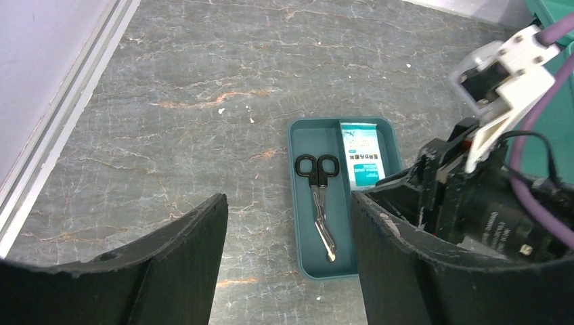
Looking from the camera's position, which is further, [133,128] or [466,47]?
[466,47]

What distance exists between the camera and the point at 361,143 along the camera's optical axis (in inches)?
16.71

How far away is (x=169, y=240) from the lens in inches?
3.43

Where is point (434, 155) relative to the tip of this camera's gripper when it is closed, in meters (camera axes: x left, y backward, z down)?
(-0.100, -0.052, -0.024)

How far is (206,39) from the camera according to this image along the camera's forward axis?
1.537 feet

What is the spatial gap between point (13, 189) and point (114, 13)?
30.4 centimetres

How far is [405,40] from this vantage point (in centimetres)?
51.7

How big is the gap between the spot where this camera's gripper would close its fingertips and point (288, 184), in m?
0.256

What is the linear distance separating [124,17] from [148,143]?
0.226 m

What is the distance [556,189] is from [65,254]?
0.474 meters

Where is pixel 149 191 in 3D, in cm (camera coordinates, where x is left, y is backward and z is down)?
(18.5, -38.0, 3.6)

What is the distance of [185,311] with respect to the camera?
9.0cm

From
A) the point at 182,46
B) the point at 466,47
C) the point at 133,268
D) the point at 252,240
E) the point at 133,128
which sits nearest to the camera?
the point at 133,268

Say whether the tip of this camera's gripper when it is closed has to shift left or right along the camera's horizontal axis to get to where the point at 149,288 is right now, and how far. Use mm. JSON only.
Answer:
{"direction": "left", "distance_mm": 31}

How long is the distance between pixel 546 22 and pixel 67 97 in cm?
72.8

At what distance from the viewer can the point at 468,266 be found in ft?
0.180

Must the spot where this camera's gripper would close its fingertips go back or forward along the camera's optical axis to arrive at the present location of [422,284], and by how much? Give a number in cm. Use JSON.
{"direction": "back", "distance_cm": 8.2}

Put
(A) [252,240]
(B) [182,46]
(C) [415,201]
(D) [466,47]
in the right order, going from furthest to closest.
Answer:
(D) [466,47], (B) [182,46], (A) [252,240], (C) [415,201]

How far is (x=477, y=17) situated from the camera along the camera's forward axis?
56.0 centimetres

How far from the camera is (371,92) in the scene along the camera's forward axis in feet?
1.548

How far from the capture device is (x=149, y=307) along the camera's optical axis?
0.220 feet

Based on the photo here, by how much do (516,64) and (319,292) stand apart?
30.9 cm

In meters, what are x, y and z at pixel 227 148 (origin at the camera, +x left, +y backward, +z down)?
(0.090, -0.412, -0.021)

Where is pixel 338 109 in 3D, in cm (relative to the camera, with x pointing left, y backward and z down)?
(-7.3, -45.4, -8.4)

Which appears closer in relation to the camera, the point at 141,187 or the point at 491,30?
the point at 141,187

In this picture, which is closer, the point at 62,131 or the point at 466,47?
the point at 62,131

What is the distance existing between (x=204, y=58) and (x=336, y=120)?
0.227 metres
